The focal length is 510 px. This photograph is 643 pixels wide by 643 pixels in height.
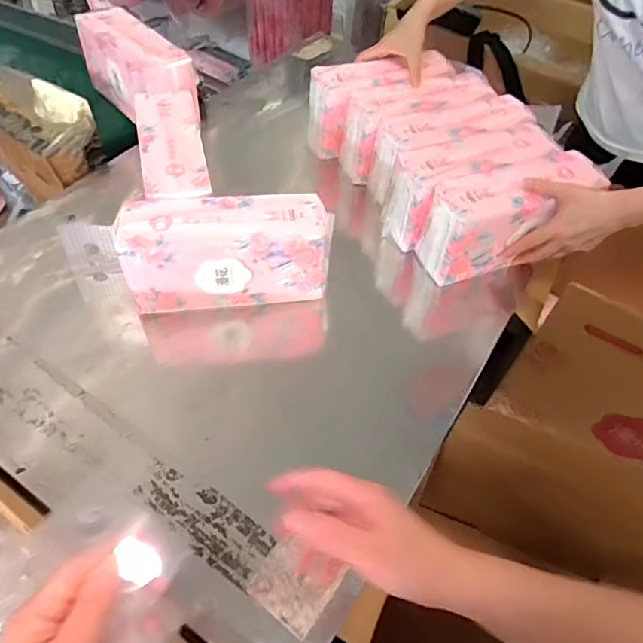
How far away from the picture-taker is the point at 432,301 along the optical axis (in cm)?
78.3

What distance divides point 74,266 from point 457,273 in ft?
1.72

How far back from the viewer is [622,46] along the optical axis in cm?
71.2

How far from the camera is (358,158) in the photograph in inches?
33.76

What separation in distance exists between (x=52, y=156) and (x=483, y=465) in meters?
0.82

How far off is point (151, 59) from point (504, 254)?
0.62m

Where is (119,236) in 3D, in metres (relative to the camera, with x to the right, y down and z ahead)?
(-0.242, -0.102, 0.611)

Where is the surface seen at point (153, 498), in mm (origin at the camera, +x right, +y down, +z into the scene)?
(-180, 190, 547)

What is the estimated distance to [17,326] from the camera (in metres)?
0.68

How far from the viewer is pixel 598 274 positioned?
47.75 inches

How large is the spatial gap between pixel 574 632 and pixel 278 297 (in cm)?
50.7

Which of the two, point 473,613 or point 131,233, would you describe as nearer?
point 473,613

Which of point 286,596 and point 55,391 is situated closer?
point 286,596

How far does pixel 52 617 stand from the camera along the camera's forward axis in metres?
0.30

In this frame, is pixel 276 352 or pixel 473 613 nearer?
pixel 473 613

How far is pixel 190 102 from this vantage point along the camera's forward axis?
2.639ft

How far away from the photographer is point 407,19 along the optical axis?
855 mm

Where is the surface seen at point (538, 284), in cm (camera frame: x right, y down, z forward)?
(35.8, -6.1, 84.2)

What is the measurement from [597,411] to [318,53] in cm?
90.8

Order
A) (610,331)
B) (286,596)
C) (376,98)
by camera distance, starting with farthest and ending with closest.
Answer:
(376,98) > (610,331) > (286,596)

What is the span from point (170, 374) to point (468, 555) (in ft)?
1.43

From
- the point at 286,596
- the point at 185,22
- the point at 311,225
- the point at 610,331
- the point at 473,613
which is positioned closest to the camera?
the point at 473,613

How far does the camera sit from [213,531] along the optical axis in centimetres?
52.9
